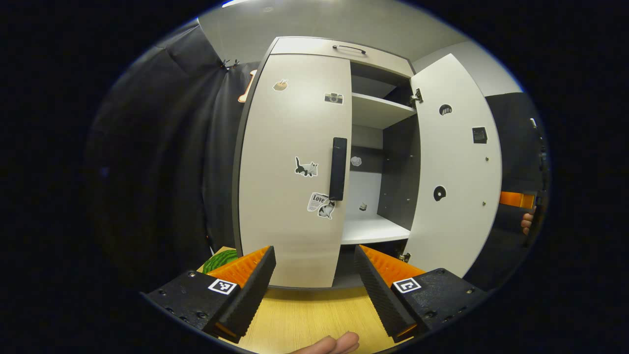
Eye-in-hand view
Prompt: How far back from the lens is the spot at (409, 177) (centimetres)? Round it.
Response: 47 centimeters

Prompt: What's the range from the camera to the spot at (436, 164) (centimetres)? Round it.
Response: 34 centimeters

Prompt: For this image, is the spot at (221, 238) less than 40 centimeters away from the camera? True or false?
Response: false

